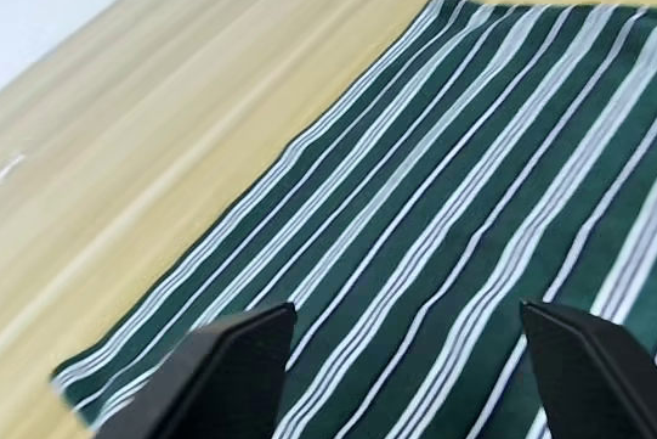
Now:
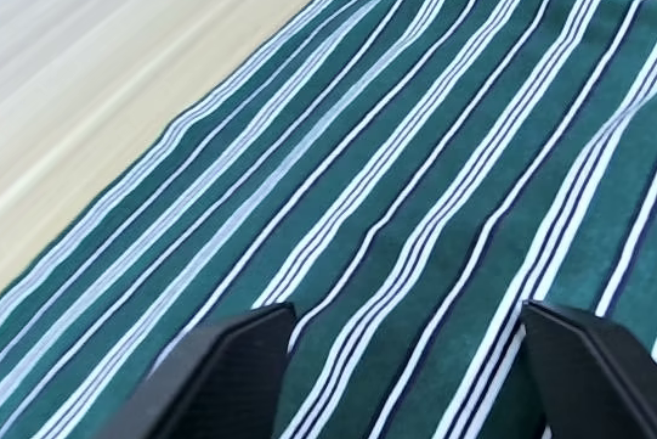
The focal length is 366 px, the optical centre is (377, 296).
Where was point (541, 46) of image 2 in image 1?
[620, 75]
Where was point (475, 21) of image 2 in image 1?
[556, 53]
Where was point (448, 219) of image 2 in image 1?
[547, 223]
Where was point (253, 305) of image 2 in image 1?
[374, 296]
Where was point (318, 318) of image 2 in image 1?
[435, 306]
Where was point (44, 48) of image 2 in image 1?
[145, 72]
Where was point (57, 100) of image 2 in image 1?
[167, 121]
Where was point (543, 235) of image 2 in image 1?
[636, 238]
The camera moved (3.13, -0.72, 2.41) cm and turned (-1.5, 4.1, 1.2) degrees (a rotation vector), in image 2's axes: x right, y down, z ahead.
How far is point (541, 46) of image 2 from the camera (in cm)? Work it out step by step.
Same point in image 1: (620, 75)
Lens distortion: small
Without the rotation = (620, 75) rotated by (1.5, -4.1, -1.2) degrees = (583, 67)
Disparity in x = 583 − 541 = 42 px
Pixels from centre = 583 − 377 = 206 px
Depth = (focal length × move right − pixels from centre × move ahead) ÷ disparity = (366 × 3.13 − 206 × 2.41) ÷ 42 = (1145.58 − 496.46) ÷ 42 = 649.12 ÷ 42 = 15.5 cm
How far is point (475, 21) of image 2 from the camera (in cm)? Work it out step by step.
Same point in image 1: (556, 53)
Lens distortion: small
Without the rotation = (556, 53) rotated by (1.5, -4.1, -1.2) degrees = (522, 43)
Disparity in x = 522 − 475 = 47 px
Pixels from centre = 522 − 377 = 145 px
Depth = (focal length × move right − pixels from centre × move ahead) ÷ disparity = (366 × 3.13 − 145 × 2.41) ÷ 47 = (1145.58 − 349.45) ÷ 47 = 796.13 ÷ 47 = 16.9 cm
